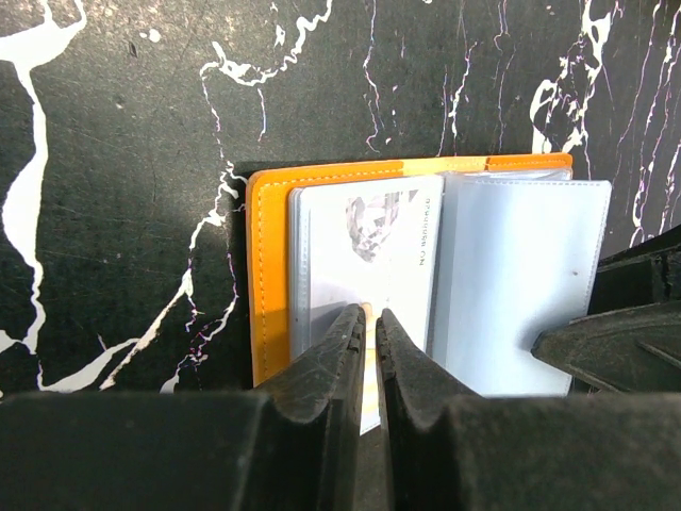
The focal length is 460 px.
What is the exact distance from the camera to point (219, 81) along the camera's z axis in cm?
11.7

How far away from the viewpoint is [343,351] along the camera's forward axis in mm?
102

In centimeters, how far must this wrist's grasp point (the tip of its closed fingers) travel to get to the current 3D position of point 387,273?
1.6

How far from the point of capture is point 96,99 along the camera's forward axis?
10.4 centimetres

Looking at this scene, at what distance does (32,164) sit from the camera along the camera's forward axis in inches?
3.95

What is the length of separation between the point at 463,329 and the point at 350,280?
0.191 feet

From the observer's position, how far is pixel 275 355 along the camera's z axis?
0.139 metres

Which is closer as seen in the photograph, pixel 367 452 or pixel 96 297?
pixel 96 297

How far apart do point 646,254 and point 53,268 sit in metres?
0.208

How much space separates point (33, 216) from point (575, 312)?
17.6 centimetres

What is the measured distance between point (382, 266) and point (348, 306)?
0.062ft

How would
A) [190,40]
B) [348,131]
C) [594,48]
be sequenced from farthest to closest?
[594,48]
[348,131]
[190,40]

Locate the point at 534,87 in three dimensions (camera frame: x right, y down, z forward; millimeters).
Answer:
(84, -72, 193)

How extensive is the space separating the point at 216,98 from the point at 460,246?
9.7 centimetres

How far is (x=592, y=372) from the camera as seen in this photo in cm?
16.6

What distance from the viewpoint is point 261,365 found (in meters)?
0.138

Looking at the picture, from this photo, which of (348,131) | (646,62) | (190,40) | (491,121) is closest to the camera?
(190,40)

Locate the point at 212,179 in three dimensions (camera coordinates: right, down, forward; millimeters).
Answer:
(-33, -20, 123)

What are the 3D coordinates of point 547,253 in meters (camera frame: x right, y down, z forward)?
(0.076, -0.001, 0.163)

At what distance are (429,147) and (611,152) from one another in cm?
15.0

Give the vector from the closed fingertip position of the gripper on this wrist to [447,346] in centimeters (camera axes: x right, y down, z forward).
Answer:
(3.4, 1.8, 3.4)

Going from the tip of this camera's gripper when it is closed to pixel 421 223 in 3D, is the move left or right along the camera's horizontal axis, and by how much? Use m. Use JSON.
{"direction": "right", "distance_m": 0.020}

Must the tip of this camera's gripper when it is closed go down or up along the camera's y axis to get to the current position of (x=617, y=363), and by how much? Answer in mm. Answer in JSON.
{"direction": "down", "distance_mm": 21}

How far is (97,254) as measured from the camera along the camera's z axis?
0.112 meters

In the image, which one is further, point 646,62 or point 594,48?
point 646,62

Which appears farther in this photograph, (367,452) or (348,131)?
(367,452)

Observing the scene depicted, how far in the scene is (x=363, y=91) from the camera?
14.3cm
